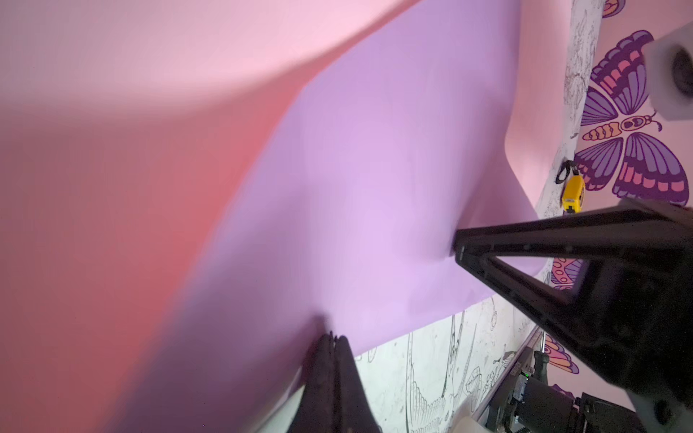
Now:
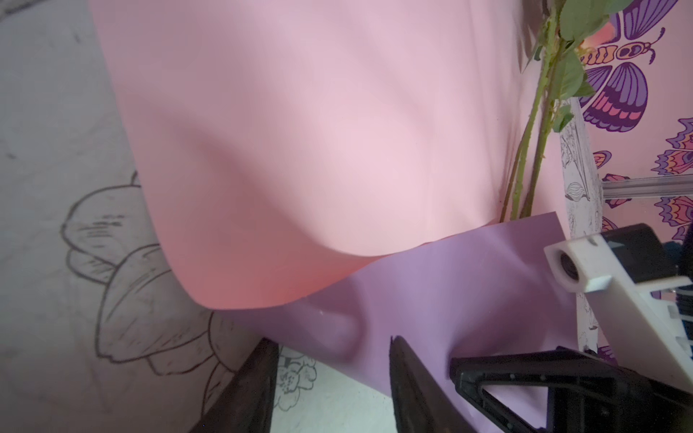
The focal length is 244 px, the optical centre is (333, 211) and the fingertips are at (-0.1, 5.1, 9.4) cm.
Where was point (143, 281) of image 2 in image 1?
out of view
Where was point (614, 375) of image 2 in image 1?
[684, 245]
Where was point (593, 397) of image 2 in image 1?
[638, 272]
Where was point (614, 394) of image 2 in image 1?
[675, 269]
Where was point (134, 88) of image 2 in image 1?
out of view
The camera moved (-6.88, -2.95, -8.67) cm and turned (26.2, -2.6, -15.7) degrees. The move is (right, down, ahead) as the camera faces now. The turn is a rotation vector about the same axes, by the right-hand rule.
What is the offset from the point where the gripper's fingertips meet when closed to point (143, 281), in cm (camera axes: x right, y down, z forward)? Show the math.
Match in image 1: out of view, so can't triangulate
Estimated depth ≈ 7.5 cm
Right of the camera ≈ -5.9 cm
Down from the camera ≈ 2.0 cm
Offset = (right, down, depth) - fingertips = (-5.9, 2.0, 7.5) - (-0.1, 5.1, 9.4) = (-5.8, -3.1, -1.9) cm
If I closed now, would that point be between the fingertips? no
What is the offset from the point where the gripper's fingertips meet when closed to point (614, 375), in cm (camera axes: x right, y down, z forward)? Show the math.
Match in image 1: (684, 245)
Lens distortion: small
With the camera's turn undone = (684, 245) rotated by (-26.2, 2.6, 15.7) degrees = (805, 539)
Parallax in x = 805 - 614 = 191 px
Pixels from centre = 805 - 333 = 472 px
Depth = (focal length × move right - pixels from centre × move ahead) / parallax = (244 × (-6.88) - 472 × (-8.67)) / 191 = (-1678.72 - (-4092.24)) / 191 = 2413.52 / 191 = 12.6 cm
Right of the camera ≈ 14.6 cm
Down from the camera ≈ 8.0 cm
Offset = (right, down, depth) - fingertips = (14.6, 8.0, 12.6) - (-0.1, 5.1, 9.4) = (14.7, 2.9, 3.2) cm
If I closed now, would that point be between the fingertips? no
